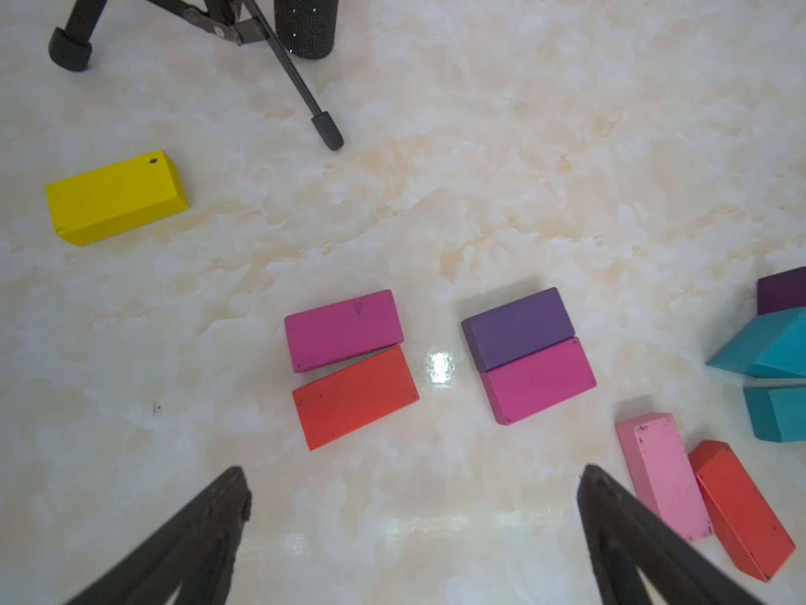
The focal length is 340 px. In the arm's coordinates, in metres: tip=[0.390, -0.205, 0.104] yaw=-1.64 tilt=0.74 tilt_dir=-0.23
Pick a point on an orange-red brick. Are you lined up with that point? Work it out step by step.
Orange-red brick: at (355, 398)
Where the gripper would land, going straight down: (391, 440)
Error right in the image ≈ -0.019 m
Error up in the image ≈ 0.021 m
Image right, in the arm's axes = (cos(yaw), sin(yaw)) = (cos(-1.64), sin(-1.64)) = (-0.069, -0.998)
Image up, in the arm's axes = (-sin(yaw), cos(yaw)) = (0.998, -0.069)
Move = error right · image right + error up · image up = -0.019 · (-0.069, -0.998) + 0.021 · (0.998, -0.069) = (0.022, 0.018) m
Goal = tip + move = (0.390, -0.205) + (0.022, 0.018) = (0.412, -0.187) m
Distance to move = √(0.022² + 0.018²) = 0.028 m
Lined up (within 0.02 m)? 0.028 ≥ 0.02, so no
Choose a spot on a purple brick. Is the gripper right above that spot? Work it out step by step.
Purple brick: at (517, 327)
Where the gripper would land, going straight down: (391, 440)
Error right in the image ≈ 0.070 m
Error up in the image ≈ 0.057 m
Image right, in the arm's axes = (cos(yaw), sin(yaw)) = (cos(-1.64), sin(-1.64)) = (-0.069, -0.998)
Image up, in the arm's axes = (-sin(yaw), cos(yaw)) = (0.998, -0.069)
Move = error right · image right + error up · image up = 0.070 · (-0.069, -0.998) + 0.057 · (0.998, -0.069) = (0.052, -0.074) m
Goal = tip + move = (0.390, -0.205) + (0.052, -0.074) = (0.442, -0.279) m
Distance to move = √(0.052² + (-0.074)²) = 0.090 m
Lined up (within 0.02 m)? 0.090 ≥ 0.02, so no
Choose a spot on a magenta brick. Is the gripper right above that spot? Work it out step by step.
Magenta brick: at (344, 330)
Where the gripper would land, going straight down: (391, 440)
Error right in the image ≈ -0.027 m
Error up in the image ≈ 0.053 m
Image right, in the arm's axes = (cos(yaw), sin(yaw)) = (cos(-1.64), sin(-1.64)) = (-0.069, -0.998)
Image up, in the arm's axes = (-sin(yaw), cos(yaw)) = (0.998, -0.069)
Move = error right · image right + error up · image up = -0.027 · (-0.069, -0.998) + 0.053 · (0.998, -0.069) = (0.055, 0.023) m
Goal = tip + move = (0.390, -0.205) + (0.055, 0.023) = (0.445, -0.182) m
Distance to move = √(0.055² + 0.023²) = 0.060 m
Lined up (within 0.02 m)? 0.060 ≥ 0.02, so no
